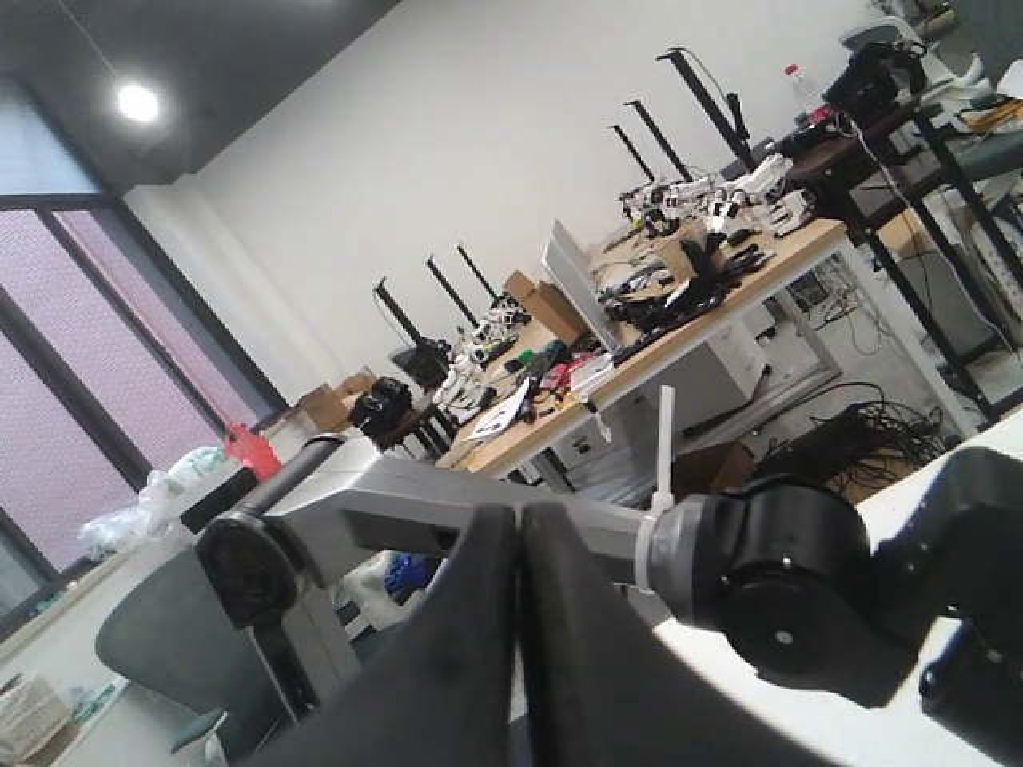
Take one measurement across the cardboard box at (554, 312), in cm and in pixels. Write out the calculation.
Physical span ≈ 27.4 cm
Edges: (515, 273), (578, 336)
Span in pixels = √((578 - 515)² + (336 - 273)²) = 89 px
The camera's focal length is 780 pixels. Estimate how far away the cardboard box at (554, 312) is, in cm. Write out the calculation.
Distance = focal length · physical span / span in pixels = 780 · 27.4 / 89 = 240.1 cm
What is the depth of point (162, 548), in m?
3.083
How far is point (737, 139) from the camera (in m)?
2.108
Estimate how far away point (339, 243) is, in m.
5.406
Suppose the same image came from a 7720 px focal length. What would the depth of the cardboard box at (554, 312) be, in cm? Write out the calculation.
Distance = focal length · physical span / span in pixels = 7720 · 27.4 / 89 = 2376.7 cm
